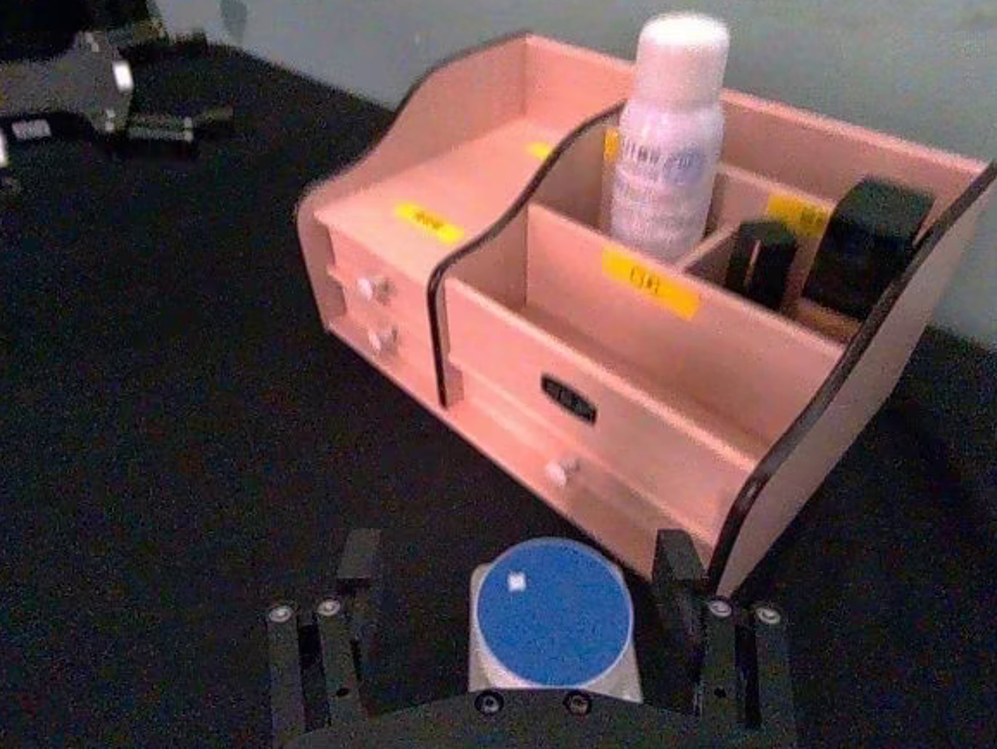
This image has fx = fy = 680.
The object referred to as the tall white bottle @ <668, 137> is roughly 10.0 cm long.
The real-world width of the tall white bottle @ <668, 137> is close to 4.3 cm.
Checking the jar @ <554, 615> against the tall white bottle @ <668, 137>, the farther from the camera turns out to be the tall white bottle.
